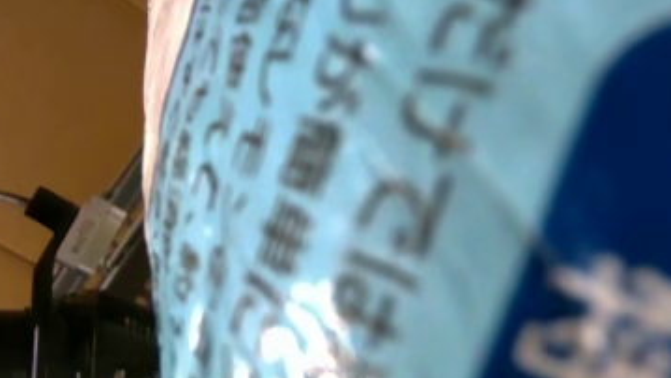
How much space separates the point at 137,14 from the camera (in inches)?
32.94

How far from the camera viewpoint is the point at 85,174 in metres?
0.849

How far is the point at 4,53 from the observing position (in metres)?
0.796

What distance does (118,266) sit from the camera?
50.6cm

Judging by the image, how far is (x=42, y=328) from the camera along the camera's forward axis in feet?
0.988

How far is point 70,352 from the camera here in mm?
289

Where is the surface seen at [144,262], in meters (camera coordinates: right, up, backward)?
(-0.165, -0.064, -0.514)

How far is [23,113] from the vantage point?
815 millimetres

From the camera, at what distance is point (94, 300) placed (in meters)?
0.330

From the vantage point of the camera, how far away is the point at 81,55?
824mm
